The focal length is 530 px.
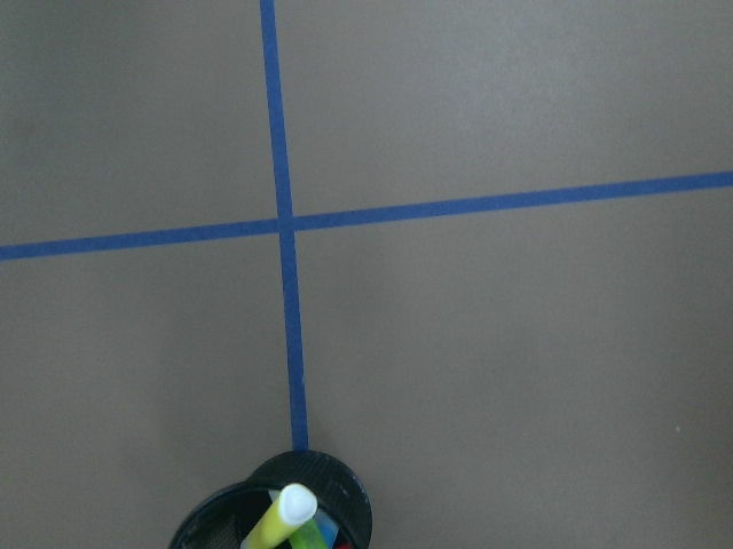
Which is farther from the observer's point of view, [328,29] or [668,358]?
[328,29]

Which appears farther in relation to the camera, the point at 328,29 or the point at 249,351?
the point at 328,29

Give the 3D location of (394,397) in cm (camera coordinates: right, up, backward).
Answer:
(1.7, -7.7, -32.4)

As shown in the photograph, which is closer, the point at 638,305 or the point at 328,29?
the point at 638,305

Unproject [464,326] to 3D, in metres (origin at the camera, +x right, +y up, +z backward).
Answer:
(0.061, -0.034, -0.330)

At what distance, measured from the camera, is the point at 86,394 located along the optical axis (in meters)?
0.329

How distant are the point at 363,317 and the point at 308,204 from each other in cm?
8.2

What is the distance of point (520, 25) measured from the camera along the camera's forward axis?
1.180ft

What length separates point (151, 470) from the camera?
0.321 metres

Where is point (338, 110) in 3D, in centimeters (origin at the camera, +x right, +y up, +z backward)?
(-1.9, 10.9, -35.4)

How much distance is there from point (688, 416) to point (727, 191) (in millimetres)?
146

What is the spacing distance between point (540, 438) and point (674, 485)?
0.082 m

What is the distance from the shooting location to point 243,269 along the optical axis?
33.9 cm

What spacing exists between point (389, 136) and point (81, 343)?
238 millimetres

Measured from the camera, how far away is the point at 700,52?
354 mm

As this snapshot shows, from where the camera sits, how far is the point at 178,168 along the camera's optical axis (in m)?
0.351

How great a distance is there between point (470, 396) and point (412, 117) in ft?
0.605

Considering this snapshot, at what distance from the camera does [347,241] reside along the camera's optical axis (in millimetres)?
340

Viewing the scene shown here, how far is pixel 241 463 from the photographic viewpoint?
320mm

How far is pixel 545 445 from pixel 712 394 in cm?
10.7

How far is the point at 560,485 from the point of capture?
0.314 m
